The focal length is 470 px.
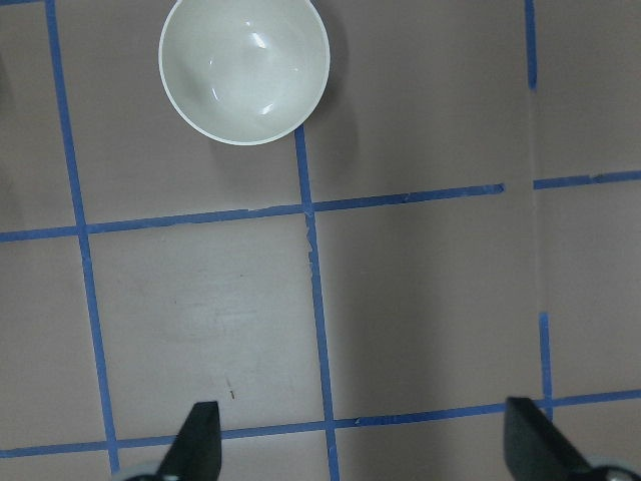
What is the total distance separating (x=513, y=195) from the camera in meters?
0.49

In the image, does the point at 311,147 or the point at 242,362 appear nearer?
the point at 311,147

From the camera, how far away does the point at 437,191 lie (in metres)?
0.49

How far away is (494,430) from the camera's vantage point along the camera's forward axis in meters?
0.53

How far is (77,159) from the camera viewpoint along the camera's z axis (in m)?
0.48

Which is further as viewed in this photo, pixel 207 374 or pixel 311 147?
pixel 207 374

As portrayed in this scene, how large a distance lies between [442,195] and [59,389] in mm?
468

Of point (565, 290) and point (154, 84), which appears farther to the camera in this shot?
point (565, 290)

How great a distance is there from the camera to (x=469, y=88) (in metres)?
0.47

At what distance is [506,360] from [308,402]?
223 mm

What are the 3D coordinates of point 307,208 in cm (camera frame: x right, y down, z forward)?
(-2.2, -3.2, 48.9)

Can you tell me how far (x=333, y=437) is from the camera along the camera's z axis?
0.53 m

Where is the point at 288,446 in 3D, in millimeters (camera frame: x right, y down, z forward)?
(-45, 233, 527)

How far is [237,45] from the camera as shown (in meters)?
0.46

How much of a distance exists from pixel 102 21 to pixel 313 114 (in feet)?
0.74

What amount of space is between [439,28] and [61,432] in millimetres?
594

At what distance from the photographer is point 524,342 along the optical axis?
1.681 feet

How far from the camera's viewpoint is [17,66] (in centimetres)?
46.2

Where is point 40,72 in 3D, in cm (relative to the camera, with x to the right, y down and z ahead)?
(-28.6, -16.6, 46.3)

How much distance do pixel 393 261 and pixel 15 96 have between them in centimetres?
41.8

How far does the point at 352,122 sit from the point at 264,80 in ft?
0.32
